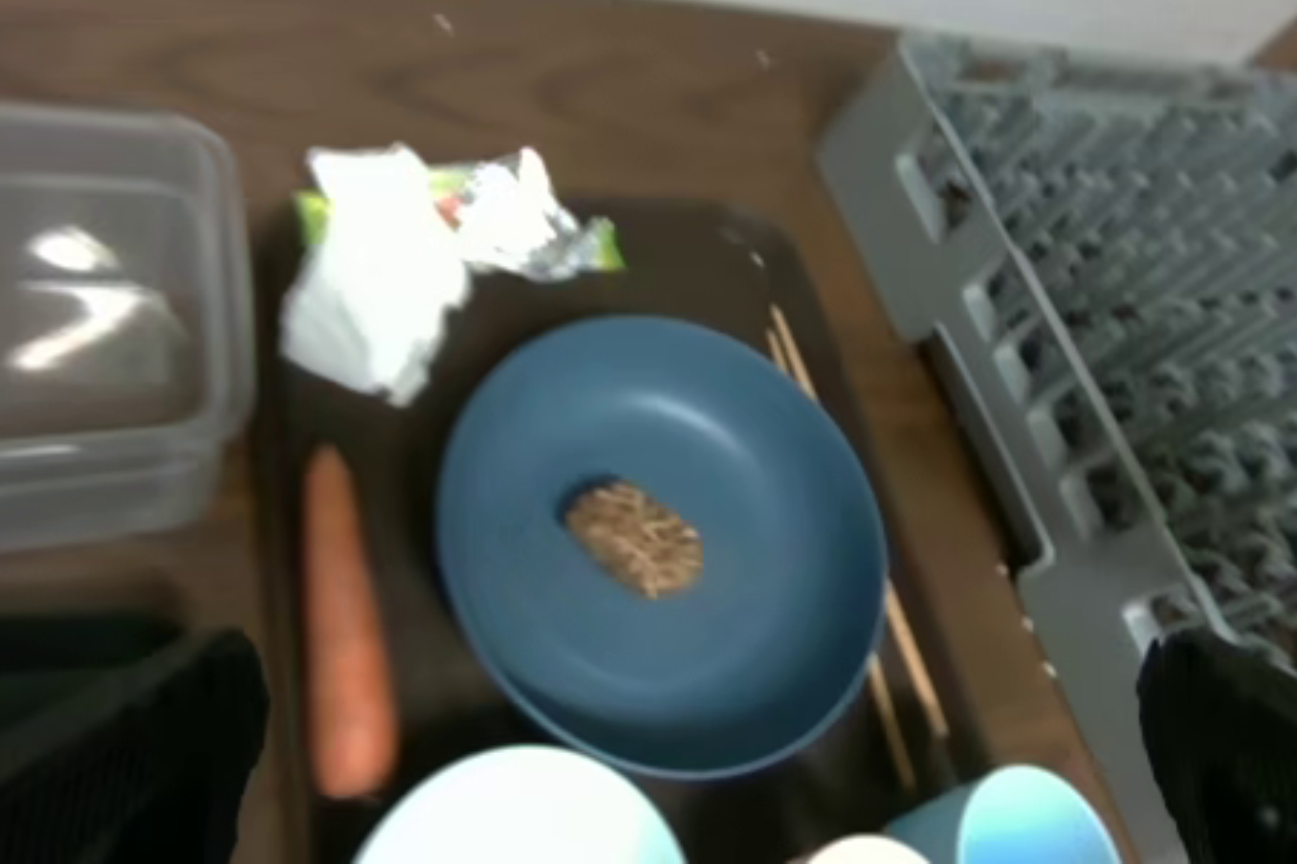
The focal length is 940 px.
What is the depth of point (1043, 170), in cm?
68.4
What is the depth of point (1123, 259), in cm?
68.4
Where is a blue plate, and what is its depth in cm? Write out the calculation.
Location: (687, 681)
Opposite edges: (489, 377), (830, 718)
Apparent size = sqrt((830 - 489)^2 + (718 - 377)^2) = 482 px
Real size ≈ 20.1 cm
Distance = focal length * real size / apparent size = 940 * 20.1 / 482 = 39.2 cm
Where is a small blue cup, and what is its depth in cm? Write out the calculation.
Location: (1020, 819)
Opposite edges: (911, 815), (1094, 815)
Apparent size = 1094 - 911 = 183 px
Real size ≈ 7.1 cm
Distance = focal length * real size / apparent size = 940 * 7.1 / 183 = 36.5 cm
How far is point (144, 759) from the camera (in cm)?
7.5
